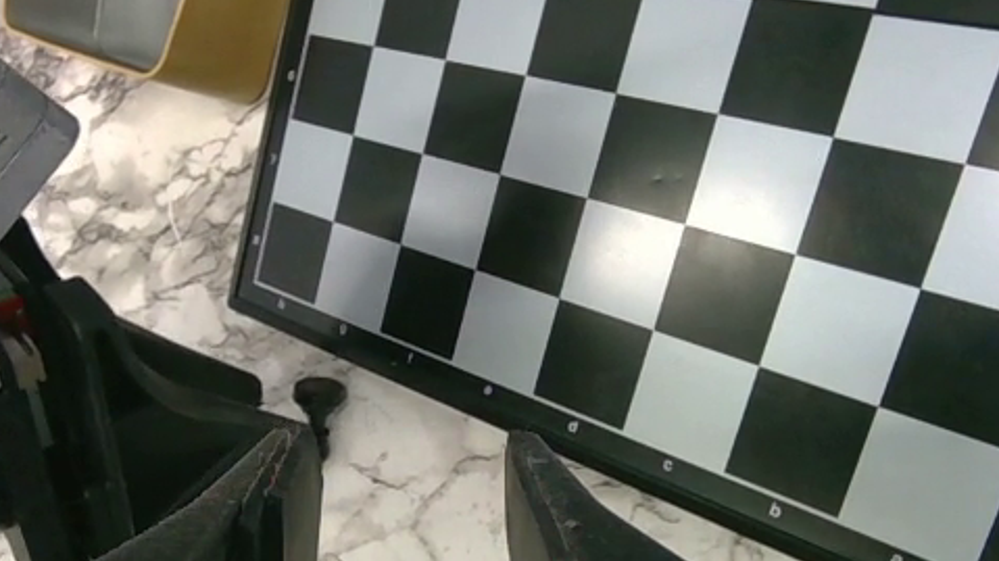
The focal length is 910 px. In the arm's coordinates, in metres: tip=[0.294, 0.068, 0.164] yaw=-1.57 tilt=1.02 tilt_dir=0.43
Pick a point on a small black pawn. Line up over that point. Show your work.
Small black pawn: at (322, 395)
Spot straight below the gripper: (686, 403)
Gap right in the image ≈ -0.149 m
Gap up in the image ≈ -0.001 m
Image right, in the arm's axes = (cos(yaw), sin(yaw)) = (cos(-1.57), sin(-1.57)) = (0.001, -1.000)
Image up, in the arm's axes = (-sin(yaw), cos(yaw)) = (1.000, 0.001)
Move = gap right * image right + gap up * image up = -0.149 * (0.001, -1.000) + (-0.001) * (1.000, 0.001) = (-0.001, 0.149) m
Target = tip + move = (0.294, 0.068) + (-0.001, 0.149) = (0.293, 0.217) m
Length of the move = sqrt((-0.001)^2 + 0.149^2) = 0.149 m
Lined up to begin with (within 0.02 m)? 0.149 >= 0.02, so no
